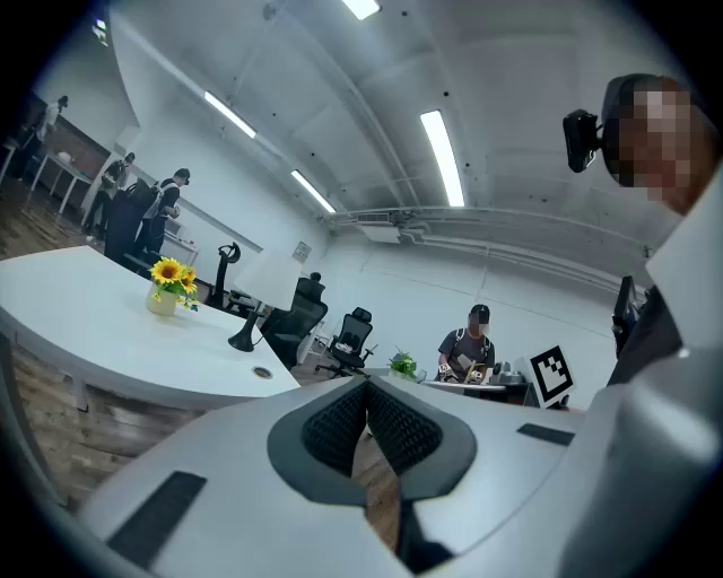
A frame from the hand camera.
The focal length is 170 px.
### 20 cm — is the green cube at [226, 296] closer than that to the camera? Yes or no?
no green cube in this image

